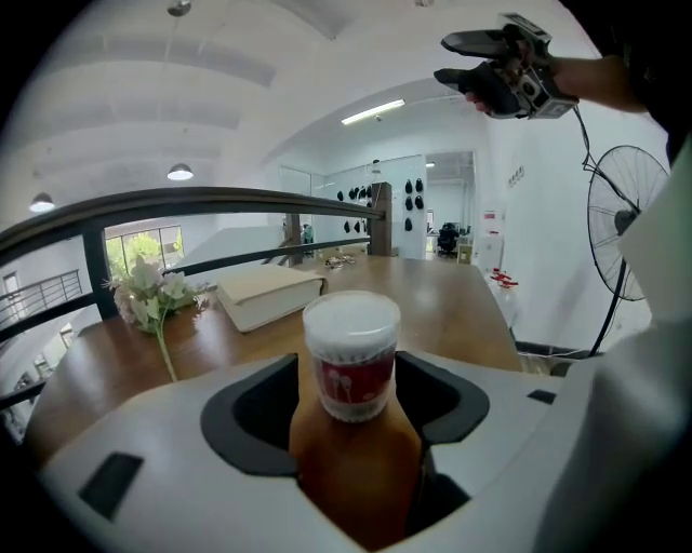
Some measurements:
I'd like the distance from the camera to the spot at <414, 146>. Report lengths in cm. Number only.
247.1
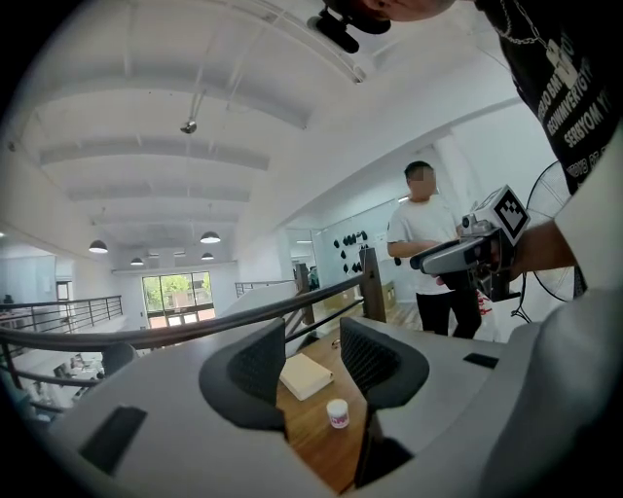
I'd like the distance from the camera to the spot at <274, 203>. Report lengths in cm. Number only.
293.4
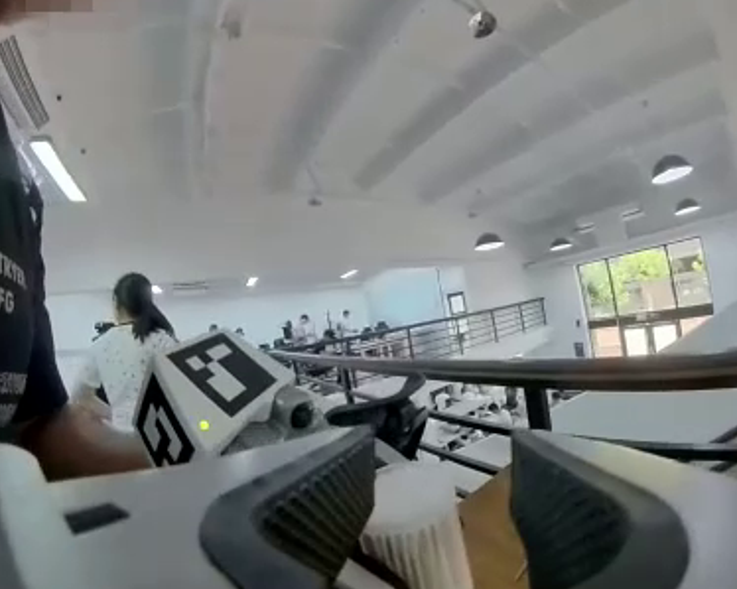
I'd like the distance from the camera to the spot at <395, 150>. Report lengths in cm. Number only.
409.9
